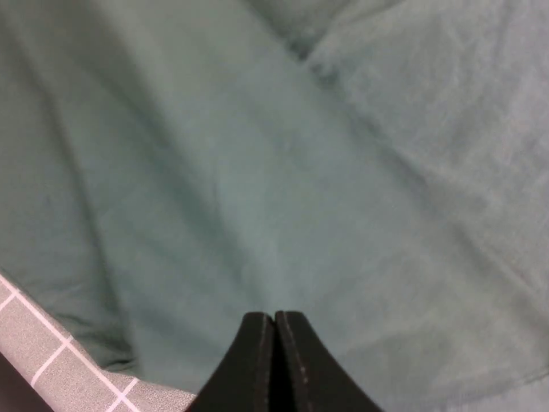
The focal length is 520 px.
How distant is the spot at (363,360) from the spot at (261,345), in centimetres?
My estimate is 21.8 centimetres.
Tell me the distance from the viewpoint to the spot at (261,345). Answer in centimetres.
Close to 9.6 centimetres.
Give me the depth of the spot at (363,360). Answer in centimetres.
29.8 centimetres from the camera.
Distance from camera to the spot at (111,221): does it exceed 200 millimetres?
Yes
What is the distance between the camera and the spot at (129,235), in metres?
Roughly 0.325 metres.
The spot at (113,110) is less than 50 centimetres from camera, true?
Yes
